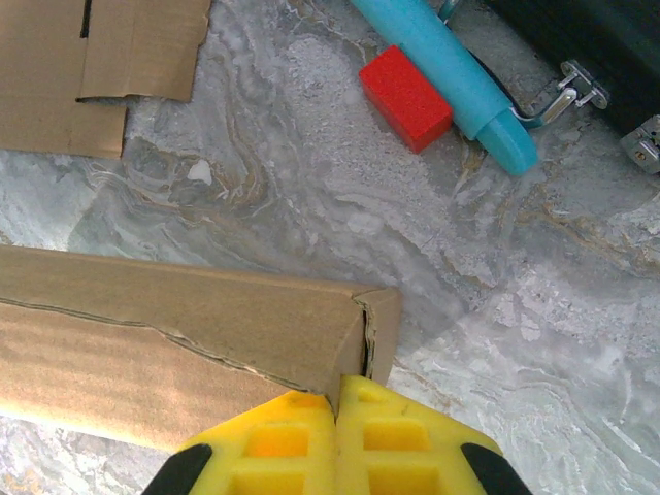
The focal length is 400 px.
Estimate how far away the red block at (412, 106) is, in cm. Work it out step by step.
Physical span ≈ 6.5 cm
Edge pixels: (373, 60), (439, 138)
Apparent span = sqrt((439 - 373)^2 + (138 - 60)^2) = 102 px
Depth = focal length * physical span / apparent span = 400 * 6.5 / 102 = 25.5 cm
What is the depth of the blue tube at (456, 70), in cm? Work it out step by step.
Physical span ≈ 2.7 cm
Edge pixels: (436, 88), (472, 57)
Apparent span = sqrt((472 - 436)^2 + (88 - 57)^2) = 48 px
Depth = focal length * physical span / apparent span = 400 * 2.7 / 48 = 22.5 cm
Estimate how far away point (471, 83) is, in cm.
23.9
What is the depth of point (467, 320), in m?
0.26
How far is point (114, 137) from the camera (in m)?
0.33
